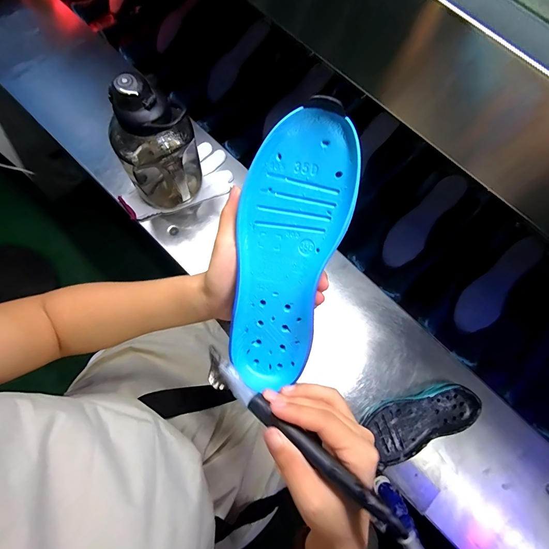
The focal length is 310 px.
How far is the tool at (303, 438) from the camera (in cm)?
22.1
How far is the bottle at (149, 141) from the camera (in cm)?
50.9
